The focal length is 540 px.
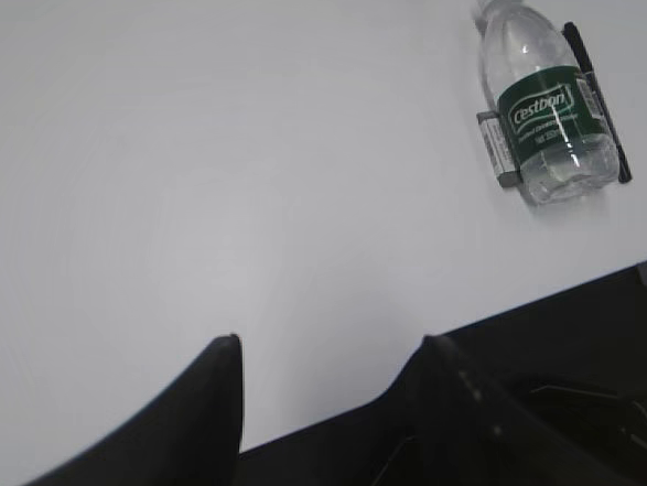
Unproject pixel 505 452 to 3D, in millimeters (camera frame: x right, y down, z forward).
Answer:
(25, 28, 75)

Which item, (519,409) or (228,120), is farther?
(228,120)

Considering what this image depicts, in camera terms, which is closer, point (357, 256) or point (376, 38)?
point (357, 256)

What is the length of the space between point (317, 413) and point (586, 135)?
24.5 centimetres

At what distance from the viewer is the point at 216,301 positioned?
36.5 cm

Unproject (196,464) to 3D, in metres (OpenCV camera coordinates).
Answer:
(-0.020, 0.034, 0.085)

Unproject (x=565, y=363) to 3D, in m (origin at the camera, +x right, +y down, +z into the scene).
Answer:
(0.168, 0.083, 0.384)

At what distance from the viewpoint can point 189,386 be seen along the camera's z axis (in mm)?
94

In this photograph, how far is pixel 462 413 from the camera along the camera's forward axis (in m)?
0.089

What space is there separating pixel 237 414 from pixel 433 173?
1.021 ft

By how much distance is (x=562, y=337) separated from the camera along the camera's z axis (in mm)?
381

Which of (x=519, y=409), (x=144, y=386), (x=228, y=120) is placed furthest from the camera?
(x=228, y=120)

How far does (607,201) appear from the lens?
0.394 m

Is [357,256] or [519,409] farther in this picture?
[357,256]

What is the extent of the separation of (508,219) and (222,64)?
0.246 meters

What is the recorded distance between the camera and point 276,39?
429 millimetres

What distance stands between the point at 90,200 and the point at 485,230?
0.920ft

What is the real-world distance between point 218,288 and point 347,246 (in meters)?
0.093

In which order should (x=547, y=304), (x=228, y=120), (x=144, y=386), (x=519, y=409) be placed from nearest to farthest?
(x=519, y=409), (x=144, y=386), (x=547, y=304), (x=228, y=120)

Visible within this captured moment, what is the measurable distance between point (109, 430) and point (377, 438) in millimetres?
167

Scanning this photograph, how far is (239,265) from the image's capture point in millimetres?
373

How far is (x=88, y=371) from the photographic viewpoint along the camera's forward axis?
0.351m

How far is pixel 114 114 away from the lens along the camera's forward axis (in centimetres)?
40.6
